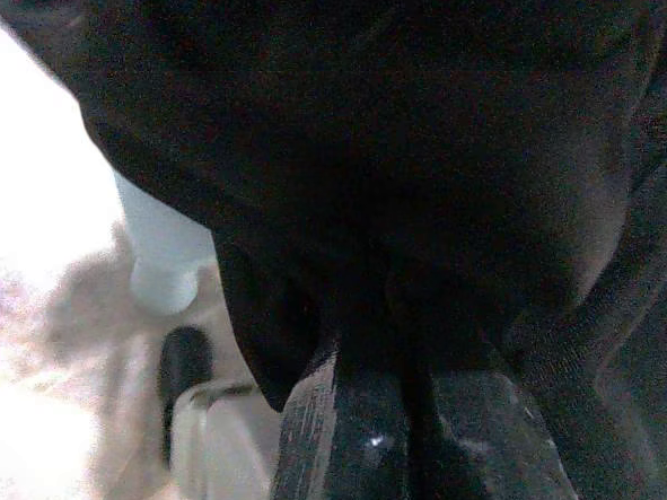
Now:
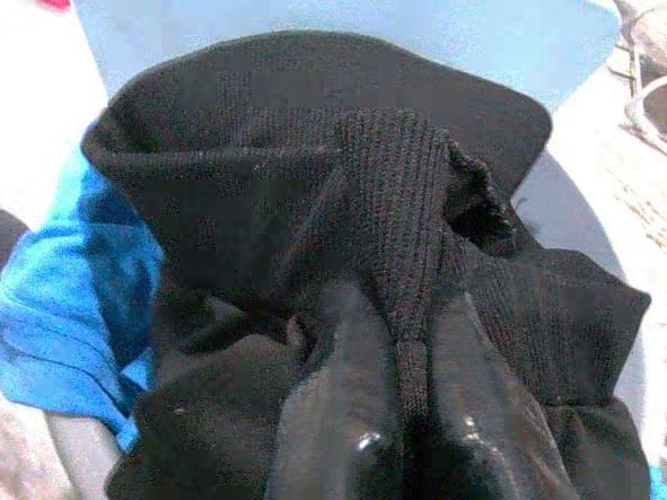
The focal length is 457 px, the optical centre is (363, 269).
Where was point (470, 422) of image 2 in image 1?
moved
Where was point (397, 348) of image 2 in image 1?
moved
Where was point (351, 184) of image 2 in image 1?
moved
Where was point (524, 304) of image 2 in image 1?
moved
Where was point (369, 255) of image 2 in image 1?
moved
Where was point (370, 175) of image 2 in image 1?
moved
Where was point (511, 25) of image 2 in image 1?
out of view
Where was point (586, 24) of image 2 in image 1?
out of view
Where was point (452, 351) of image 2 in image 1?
moved
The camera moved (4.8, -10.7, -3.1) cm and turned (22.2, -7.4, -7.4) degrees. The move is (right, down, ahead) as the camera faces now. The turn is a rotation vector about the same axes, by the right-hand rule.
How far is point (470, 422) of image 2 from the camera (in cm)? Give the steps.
Same point in image 1: it moved, so can't triangulate
Estimated depth ≈ 5.4 cm
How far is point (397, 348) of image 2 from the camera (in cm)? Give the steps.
Same point in image 1: it moved, so can't triangulate
Estimated depth ≈ 6.9 cm
